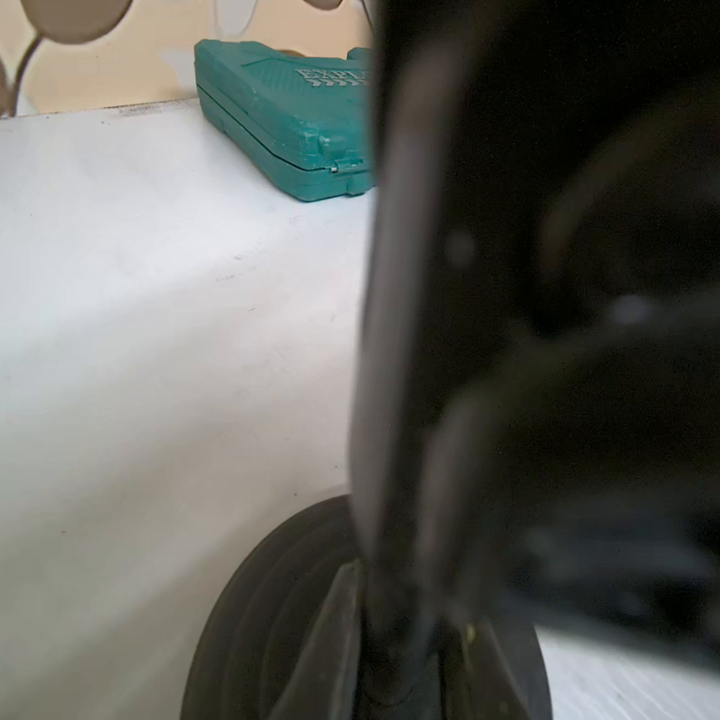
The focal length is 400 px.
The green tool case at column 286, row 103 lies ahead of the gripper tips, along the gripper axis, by 11.2 inches.
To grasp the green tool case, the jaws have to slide left.
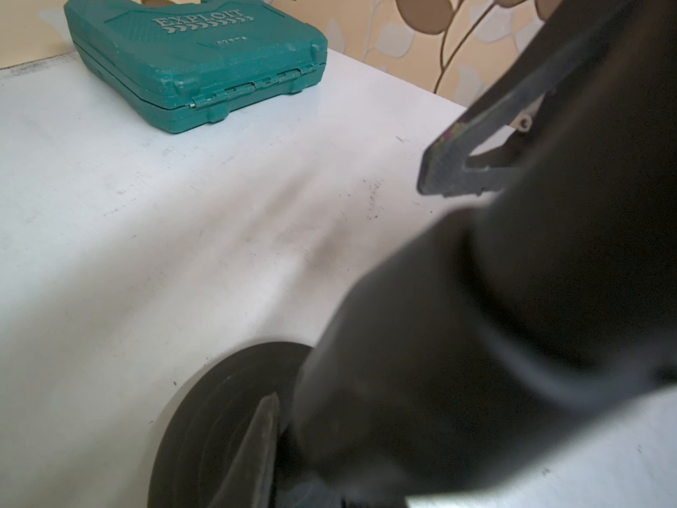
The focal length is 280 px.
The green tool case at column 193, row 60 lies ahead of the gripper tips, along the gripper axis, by 9.8 inches.
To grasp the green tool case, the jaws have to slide left.
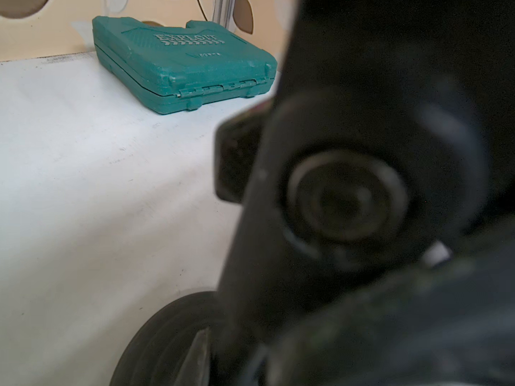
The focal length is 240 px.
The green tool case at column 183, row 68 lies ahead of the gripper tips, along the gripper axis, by 11.1 inches.
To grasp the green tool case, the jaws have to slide left.
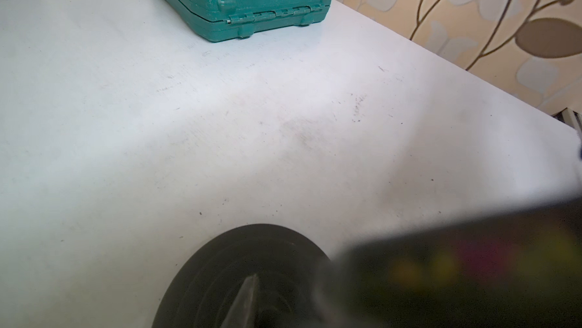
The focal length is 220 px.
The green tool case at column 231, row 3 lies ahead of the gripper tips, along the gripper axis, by 10.0 inches.
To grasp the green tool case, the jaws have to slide left.
